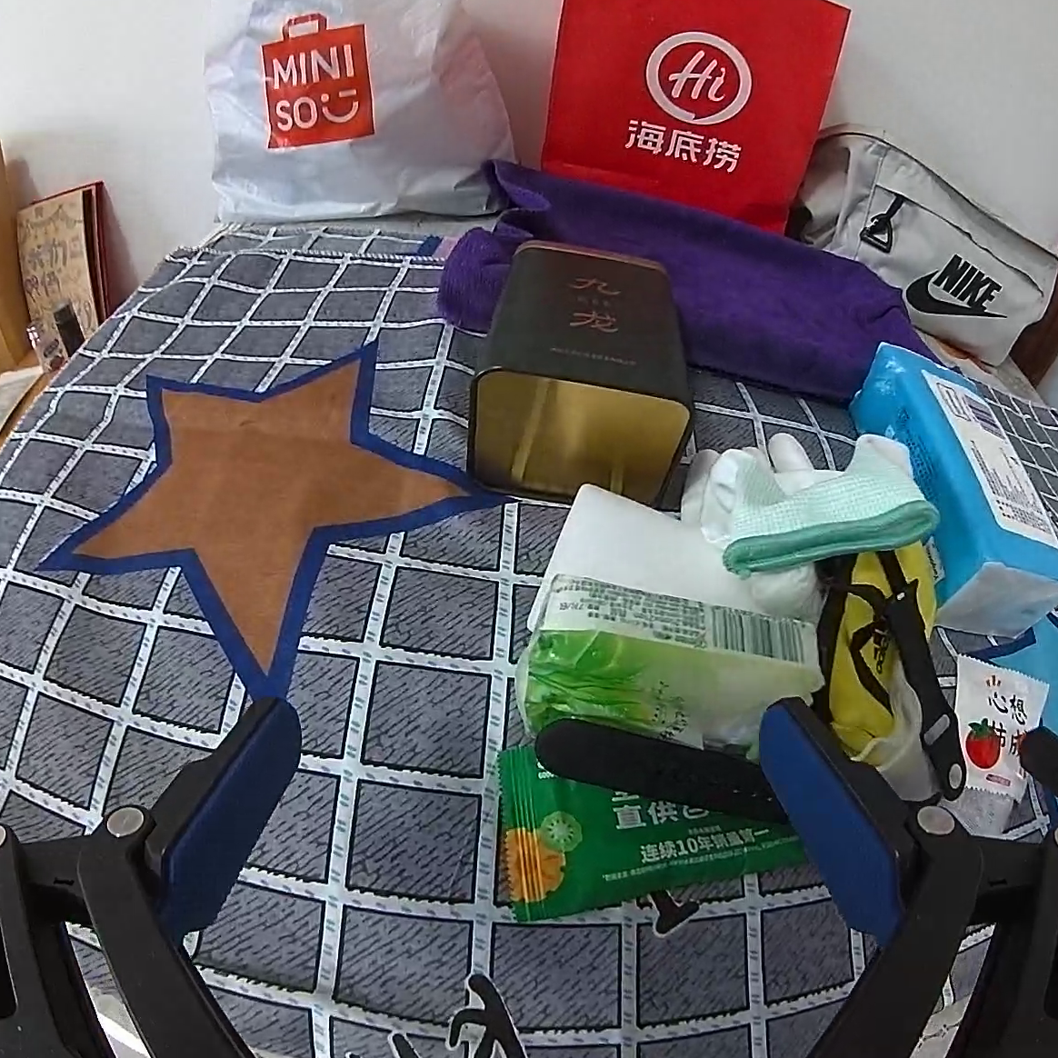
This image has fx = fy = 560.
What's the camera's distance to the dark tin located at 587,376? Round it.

Around 18 centimeters.

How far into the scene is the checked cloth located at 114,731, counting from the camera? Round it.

Around 14 centimeters.

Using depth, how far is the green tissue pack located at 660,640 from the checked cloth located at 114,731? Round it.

Around 18 centimeters.

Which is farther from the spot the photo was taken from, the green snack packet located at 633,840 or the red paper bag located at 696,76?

The red paper bag.

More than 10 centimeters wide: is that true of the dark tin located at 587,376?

No.

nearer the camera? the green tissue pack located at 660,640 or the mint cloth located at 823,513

The green tissue pack.

